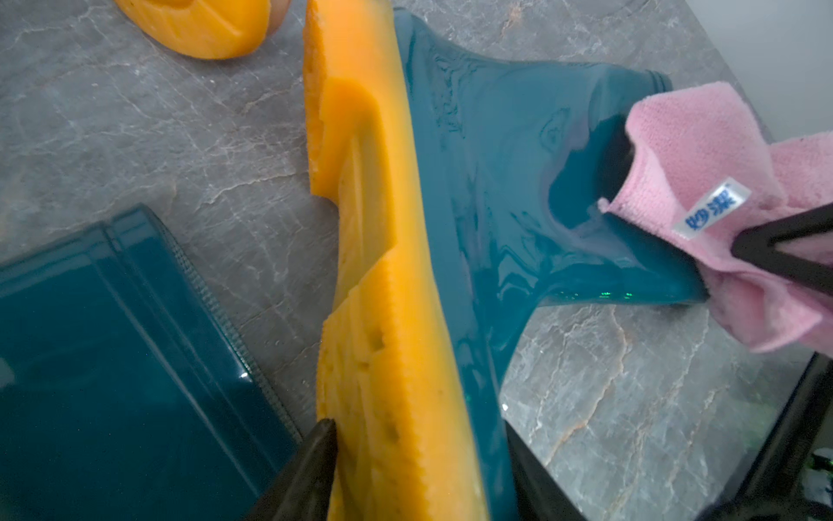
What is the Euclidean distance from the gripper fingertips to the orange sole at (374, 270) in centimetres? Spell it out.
Five centimetres
